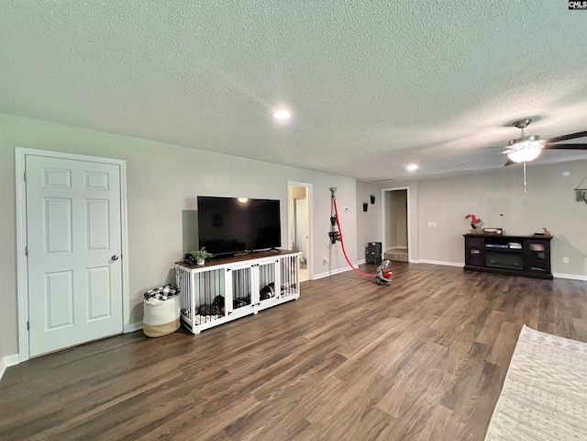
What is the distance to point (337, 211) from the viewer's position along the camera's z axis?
5.74 metres

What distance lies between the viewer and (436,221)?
21.9ft

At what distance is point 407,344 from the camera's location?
8.32ft

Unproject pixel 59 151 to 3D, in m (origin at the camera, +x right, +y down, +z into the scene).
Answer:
(-2.51, -0.74, 2.53)

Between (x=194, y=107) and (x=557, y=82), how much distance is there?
2.93 m

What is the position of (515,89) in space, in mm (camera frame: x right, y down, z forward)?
(1793, -1054, 1907)

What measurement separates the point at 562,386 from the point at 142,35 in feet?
12.6

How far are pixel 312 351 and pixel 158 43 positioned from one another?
2787 mm

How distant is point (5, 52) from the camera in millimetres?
1412

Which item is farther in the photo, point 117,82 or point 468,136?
point 468,136

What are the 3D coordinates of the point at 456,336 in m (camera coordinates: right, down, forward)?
(1.85, 1.32, 2.69)

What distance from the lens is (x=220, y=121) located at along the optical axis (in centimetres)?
249

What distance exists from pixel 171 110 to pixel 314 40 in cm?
153

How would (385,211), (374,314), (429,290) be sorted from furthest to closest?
(385,211), (429,290), (374,314)

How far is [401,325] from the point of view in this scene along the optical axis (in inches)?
117

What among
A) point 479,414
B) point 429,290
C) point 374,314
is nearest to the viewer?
point 479,414

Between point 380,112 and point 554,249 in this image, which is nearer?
point 380,112

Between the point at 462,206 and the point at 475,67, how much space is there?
564 centimetres

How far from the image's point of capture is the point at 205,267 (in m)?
2.95

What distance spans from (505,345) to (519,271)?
12.7 feet

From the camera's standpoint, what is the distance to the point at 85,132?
2.68m

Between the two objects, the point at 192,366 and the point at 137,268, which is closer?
the point at 192,366

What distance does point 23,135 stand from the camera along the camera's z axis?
2.36 meters
